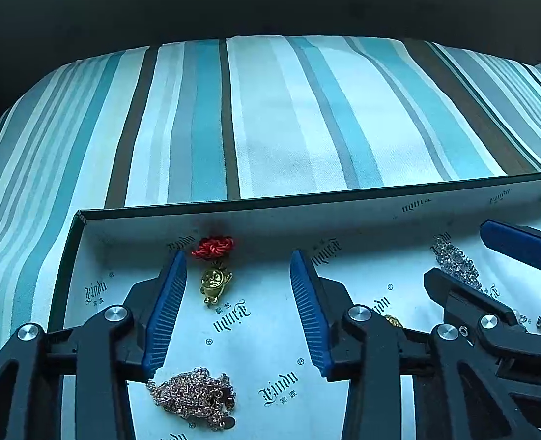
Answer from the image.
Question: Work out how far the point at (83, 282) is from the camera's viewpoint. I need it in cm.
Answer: 12.9

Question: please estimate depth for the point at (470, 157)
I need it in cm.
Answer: 20.3

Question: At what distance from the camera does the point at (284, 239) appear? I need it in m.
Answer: 0.156

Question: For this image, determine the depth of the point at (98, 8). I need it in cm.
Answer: 38.2

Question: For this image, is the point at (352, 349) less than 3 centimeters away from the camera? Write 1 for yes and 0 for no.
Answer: 0

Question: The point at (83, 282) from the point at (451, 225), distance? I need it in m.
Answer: 0.209

